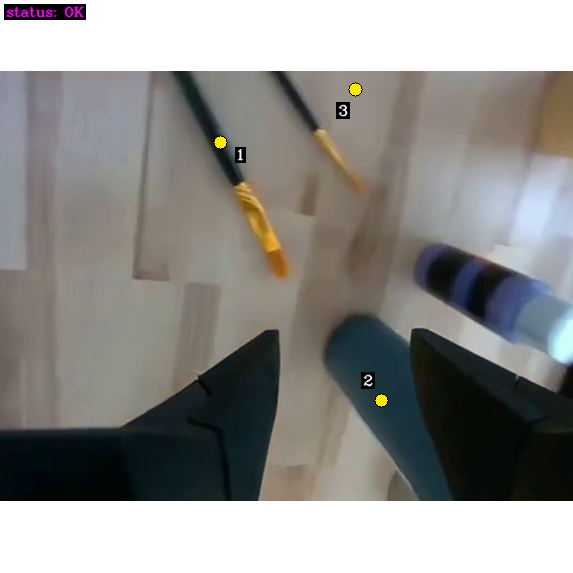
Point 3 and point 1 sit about 7.5 cm from each other.
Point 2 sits 18.7 cm from the camera.
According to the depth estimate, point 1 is 18.3 cm from the camera.
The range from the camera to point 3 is 19.4 cm.
